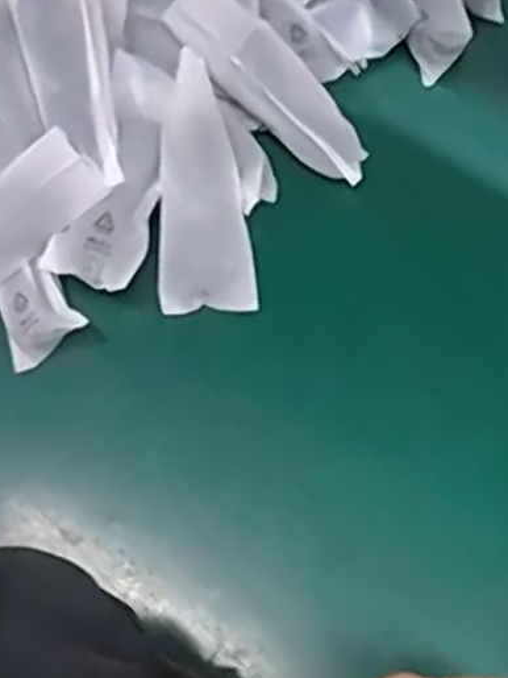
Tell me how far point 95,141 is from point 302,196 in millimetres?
138

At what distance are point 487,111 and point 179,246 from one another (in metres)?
0.248

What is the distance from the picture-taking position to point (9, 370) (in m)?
0.581

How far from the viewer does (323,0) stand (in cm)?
63.1

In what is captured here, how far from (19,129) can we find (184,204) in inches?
4.21

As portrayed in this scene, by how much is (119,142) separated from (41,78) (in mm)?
57

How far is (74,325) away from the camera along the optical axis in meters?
0.572

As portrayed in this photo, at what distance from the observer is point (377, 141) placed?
0.631 meters

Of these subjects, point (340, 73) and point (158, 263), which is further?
point (340, 73)

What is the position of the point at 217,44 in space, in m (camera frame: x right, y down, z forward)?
(-0.022, -0.181, 0.577)

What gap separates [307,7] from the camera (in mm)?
628

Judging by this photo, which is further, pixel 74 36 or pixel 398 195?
pixel 398 195

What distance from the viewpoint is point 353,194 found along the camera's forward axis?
61.5 cm

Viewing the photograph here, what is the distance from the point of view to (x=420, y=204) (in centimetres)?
62.2

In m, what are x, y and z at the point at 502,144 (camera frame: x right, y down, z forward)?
(0.177, -0.138, 0.646)

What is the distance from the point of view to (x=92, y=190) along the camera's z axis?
564mm

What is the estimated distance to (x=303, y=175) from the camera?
61.8 centimetres

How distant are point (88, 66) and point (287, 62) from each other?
122mm

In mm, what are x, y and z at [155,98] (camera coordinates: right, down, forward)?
(-62, -154, 601)

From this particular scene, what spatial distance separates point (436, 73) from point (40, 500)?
39.9 cm
